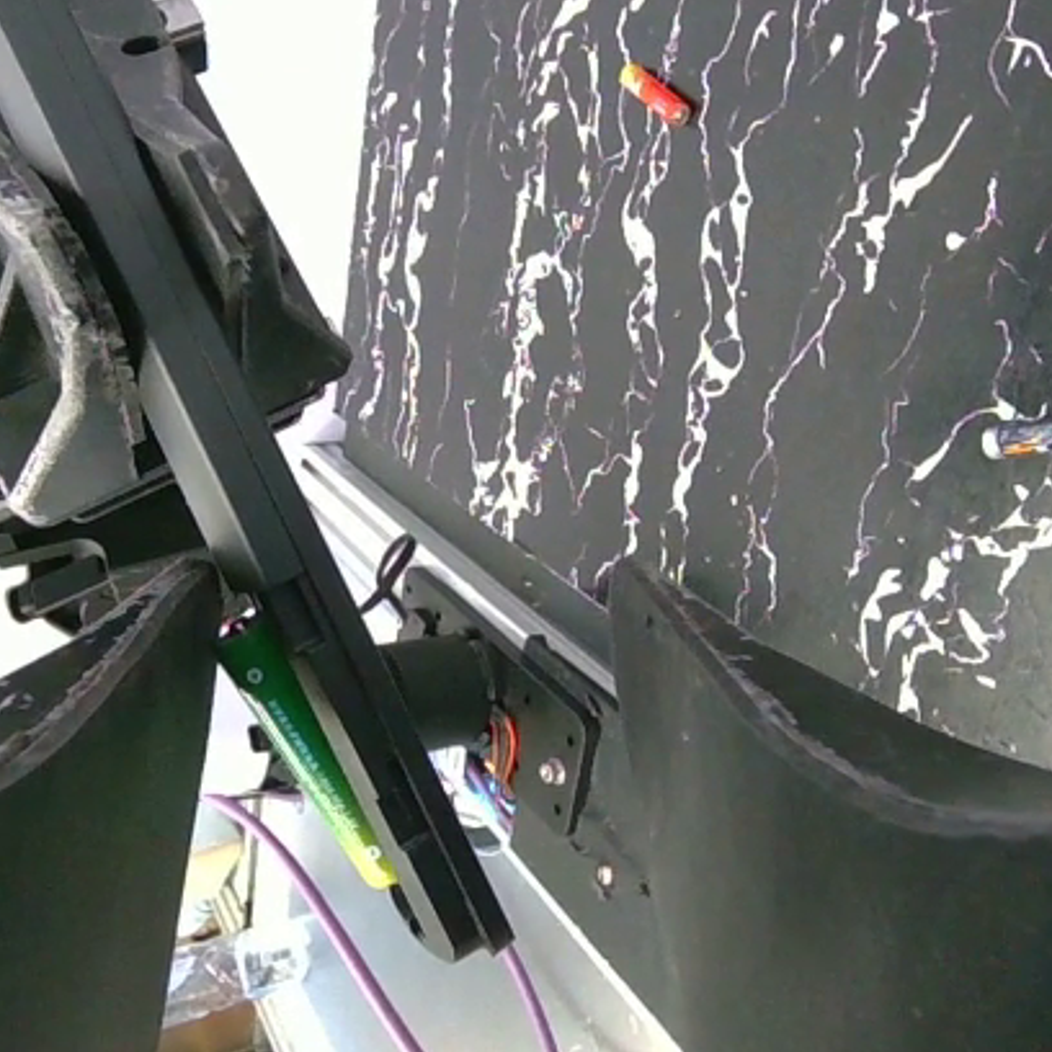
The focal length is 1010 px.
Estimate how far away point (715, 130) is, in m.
0.42
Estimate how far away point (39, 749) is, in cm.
8.0
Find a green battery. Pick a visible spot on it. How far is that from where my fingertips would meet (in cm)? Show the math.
Where the fingertips would meet: pixel (420, 586), depth ≈ 14.9 cm
Green battery: pixel (253, 661), depth ≈ 13.7 cm
Ahead = object depth - fingertip depth = 13.7 - 14.9 = -1.2 cm
Right of the fingertips ≈ -2.3 cm
Down from the fingertips ≈ 0.9 cm
Distance = √(ahead² + right² + down²) = √((-1.2)² + (-2.3)² + 0.9²) = 2.7 cm
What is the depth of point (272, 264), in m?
0.12
